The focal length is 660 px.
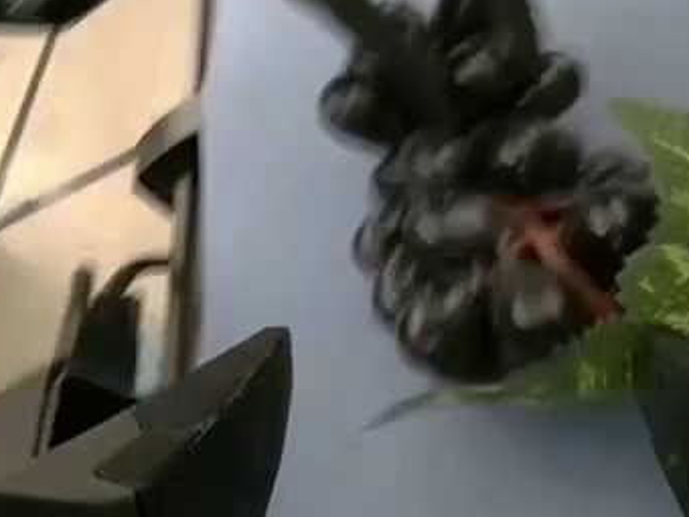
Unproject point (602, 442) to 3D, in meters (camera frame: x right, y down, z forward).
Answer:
(0.053, 0.038, 0.132)

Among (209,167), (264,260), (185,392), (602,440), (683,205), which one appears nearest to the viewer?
(185,392)

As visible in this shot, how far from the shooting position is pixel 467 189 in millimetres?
139

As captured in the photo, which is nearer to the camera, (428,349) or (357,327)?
(428,349)

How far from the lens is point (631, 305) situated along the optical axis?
4.34 inches

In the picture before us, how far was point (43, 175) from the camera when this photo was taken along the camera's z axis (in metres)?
2.19

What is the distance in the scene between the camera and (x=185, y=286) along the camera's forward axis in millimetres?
230

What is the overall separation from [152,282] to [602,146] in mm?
147

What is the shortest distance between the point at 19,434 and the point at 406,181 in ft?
0.33

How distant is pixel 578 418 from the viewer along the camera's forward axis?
0.14 metres

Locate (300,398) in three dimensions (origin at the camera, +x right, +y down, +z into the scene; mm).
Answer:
(-11, 36, 174)

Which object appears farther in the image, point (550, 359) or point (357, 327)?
point (357, 327)

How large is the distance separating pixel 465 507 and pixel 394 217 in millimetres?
64

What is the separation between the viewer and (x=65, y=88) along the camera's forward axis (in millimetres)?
2449

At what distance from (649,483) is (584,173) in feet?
0.21

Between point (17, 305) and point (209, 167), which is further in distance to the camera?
point (17, 305)

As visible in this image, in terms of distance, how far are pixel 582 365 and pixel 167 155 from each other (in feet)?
0.66

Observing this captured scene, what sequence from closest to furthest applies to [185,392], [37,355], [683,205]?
[185,392] → [683,205] → [37,355]

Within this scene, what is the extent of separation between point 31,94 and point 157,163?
2.64 meters

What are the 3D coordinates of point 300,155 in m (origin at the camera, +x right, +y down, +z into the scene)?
(-0.014, -0.036, 0.227)

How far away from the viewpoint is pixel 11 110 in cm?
259.9

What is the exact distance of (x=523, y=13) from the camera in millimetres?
138

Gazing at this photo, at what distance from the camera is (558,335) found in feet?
0.37
